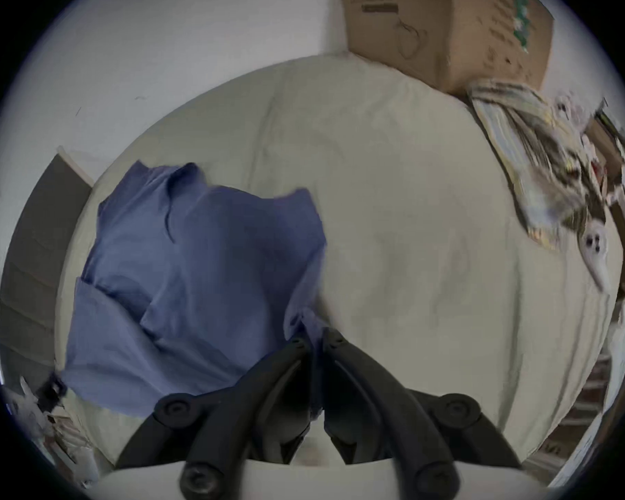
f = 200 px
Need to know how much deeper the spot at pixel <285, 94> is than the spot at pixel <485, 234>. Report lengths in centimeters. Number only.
18.6
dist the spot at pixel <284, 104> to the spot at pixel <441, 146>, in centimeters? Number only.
27.3
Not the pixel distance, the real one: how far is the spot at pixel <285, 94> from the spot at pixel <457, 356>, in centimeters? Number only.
48.1
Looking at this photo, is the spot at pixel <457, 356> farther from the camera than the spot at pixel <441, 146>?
No.
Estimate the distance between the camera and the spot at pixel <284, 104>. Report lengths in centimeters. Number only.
29.2
